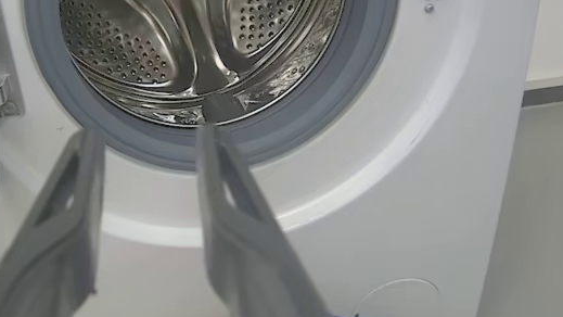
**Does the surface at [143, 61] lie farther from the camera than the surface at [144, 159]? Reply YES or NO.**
YES.

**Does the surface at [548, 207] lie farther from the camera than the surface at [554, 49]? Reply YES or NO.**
NO.

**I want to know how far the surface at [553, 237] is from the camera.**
38.2 inches.

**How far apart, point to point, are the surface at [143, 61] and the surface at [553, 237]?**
28.8 inches.

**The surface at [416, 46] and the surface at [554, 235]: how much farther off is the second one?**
17.0 inches.

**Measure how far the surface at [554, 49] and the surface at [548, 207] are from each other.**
18.2 inches.

